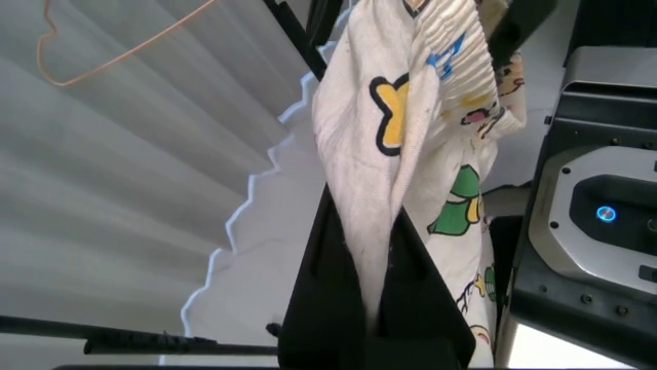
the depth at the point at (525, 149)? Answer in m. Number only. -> 1.1
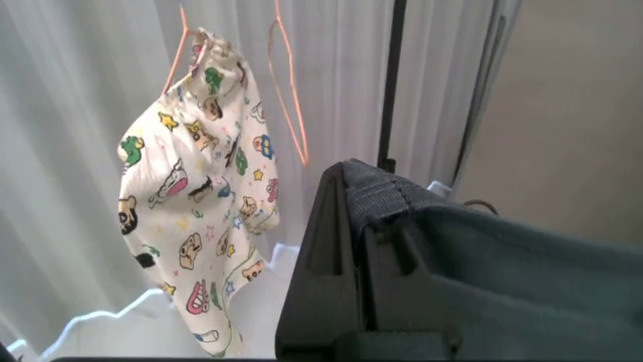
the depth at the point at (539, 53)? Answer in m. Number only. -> 1.3
